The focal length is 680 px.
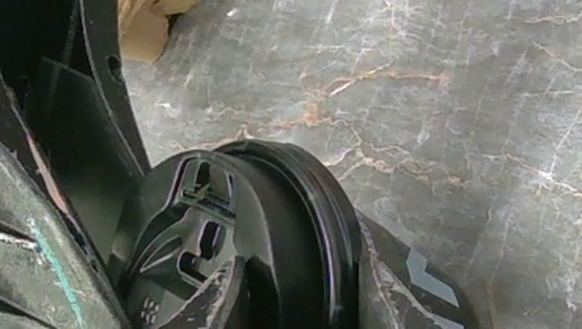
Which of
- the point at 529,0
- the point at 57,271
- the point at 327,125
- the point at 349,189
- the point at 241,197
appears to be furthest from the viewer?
the point at 327,125

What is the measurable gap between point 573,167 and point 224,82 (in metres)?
0.203

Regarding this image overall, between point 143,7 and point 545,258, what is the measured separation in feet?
0.894

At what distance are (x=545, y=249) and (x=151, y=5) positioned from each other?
0.891 feet

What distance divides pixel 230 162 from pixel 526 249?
111 millimetres

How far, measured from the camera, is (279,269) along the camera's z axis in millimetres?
141

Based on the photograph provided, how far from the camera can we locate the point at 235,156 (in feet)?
0.558

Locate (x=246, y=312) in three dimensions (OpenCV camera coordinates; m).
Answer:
(-0.008, 0.028, 0.129)

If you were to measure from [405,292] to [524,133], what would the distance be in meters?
0.132

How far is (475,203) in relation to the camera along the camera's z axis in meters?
0.236

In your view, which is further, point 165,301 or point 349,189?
point 349,189

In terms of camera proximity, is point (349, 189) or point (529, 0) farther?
point (349, 189)

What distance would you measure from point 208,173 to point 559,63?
0.443 ft

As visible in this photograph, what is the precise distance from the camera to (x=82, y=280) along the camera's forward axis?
0.579 ft

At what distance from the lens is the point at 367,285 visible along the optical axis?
0.418 ft

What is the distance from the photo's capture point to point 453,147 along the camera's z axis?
0.250m

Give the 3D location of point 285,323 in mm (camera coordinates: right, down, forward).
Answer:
(-1, 33, 138)

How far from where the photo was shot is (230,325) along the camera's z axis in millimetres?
110

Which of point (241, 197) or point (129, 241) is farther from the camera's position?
point (129, 241)

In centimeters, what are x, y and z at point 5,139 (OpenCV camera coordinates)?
(-7.1, -0.6, 17.2)

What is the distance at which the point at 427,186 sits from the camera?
25.3 centimetres

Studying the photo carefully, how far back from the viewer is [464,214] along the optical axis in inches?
9.36

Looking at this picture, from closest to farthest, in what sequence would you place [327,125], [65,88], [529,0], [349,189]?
[65,88] < [529,0] < [349,189] < [327,125]
